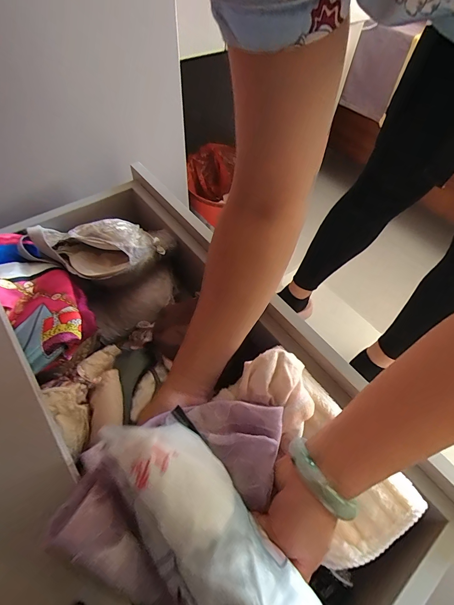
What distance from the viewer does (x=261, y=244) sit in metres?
0.334

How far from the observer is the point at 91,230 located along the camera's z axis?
465mm

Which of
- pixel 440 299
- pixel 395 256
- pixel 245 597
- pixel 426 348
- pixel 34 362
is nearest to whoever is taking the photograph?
pixel 245 597

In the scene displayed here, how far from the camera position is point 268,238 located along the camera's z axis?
33.3cm

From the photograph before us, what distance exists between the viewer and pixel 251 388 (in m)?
0.337

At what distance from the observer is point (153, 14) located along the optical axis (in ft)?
1.622

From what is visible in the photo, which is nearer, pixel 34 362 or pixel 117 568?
pixel 117 568

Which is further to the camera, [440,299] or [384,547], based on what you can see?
[440,299]

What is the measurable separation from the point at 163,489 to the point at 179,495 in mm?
12

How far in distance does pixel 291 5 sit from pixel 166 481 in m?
0.322

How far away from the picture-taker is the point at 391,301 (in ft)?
3.635

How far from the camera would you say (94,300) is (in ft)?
1.653

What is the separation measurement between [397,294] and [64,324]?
3.552 feet

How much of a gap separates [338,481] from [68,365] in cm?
34.2

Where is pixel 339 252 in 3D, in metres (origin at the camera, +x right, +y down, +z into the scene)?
(0.274, -0.122, 0.759)

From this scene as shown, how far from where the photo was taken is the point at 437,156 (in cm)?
43.8

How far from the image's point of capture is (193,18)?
0.534 m

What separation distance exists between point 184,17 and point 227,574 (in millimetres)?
720

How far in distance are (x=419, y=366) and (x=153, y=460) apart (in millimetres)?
221

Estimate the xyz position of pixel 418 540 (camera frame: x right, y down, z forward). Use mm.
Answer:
(183, 228, 298)

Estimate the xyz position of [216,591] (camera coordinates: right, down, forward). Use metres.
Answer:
(-0.006, 0.180, 0.194)

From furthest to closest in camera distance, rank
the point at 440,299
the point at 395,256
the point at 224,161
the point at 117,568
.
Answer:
1. the point at 395,256
2. the point at 224,161
3. the point at 440,299
4. the point at 117,568

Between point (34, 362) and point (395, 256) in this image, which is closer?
point (34, 362)
